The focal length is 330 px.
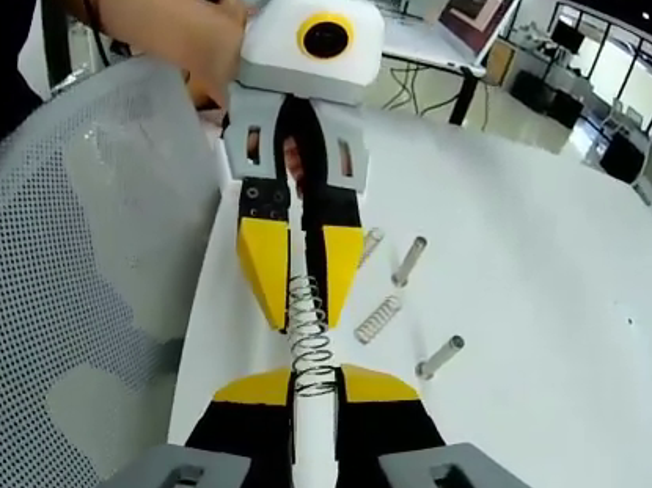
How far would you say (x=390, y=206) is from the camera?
405 mm

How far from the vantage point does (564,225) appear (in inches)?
18.64

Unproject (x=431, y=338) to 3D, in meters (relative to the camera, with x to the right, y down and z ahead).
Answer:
(0.096, 0.086, 0.285)

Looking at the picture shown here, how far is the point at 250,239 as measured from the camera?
0.489ft

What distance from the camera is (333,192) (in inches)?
6.67

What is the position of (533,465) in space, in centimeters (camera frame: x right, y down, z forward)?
(18.7, 19.9, 20.3)

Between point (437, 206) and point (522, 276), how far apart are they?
14.8 centimetres

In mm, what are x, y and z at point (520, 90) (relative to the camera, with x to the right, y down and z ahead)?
(2823, -2123, 3788)

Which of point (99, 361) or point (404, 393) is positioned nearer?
point (404, 393)

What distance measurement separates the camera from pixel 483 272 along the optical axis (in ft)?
1.169

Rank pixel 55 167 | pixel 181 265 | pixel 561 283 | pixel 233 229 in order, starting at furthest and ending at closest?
1. pixel 561 283
2. pixel 233 229
3. pixel 181 265
4. pixel 55 167

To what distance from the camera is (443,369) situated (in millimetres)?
265

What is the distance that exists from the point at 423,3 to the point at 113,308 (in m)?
5.560

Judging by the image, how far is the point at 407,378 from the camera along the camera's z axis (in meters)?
0.255

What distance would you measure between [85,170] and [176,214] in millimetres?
107

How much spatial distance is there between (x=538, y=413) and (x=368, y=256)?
24.2cm

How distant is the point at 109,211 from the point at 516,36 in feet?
17.988

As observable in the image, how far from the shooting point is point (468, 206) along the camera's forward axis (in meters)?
0.442

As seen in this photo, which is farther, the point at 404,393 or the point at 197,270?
the point at 197,270

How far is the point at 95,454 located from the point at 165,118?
0.955ft

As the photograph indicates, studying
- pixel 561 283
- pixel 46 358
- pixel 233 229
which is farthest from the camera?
pixel 561 283

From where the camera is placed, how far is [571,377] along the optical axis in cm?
27.1

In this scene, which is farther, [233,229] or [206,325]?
[233,229]
